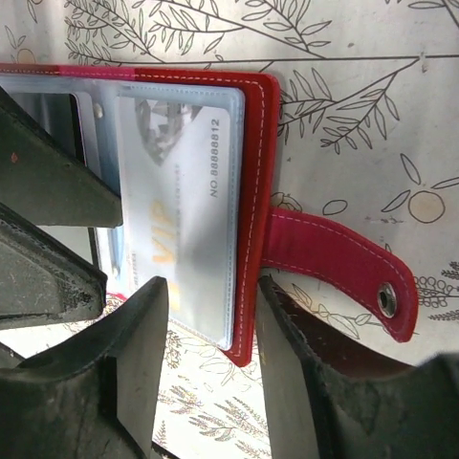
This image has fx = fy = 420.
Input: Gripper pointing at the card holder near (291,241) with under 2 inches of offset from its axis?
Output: Yes
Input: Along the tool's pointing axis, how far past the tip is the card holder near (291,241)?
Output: 0.5 centimeters
